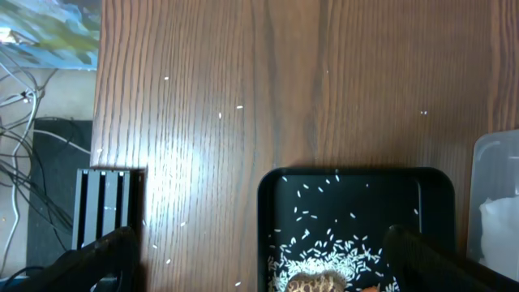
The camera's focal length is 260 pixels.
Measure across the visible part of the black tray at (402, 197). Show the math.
Physical size ~ 18.9 cm
Opposite edges: (258, 229), (454, 229)
Size in pixels = 454 - 258 = 196 px
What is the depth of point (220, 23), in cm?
30.2
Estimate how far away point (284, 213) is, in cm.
28.8
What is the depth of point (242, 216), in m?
0.294
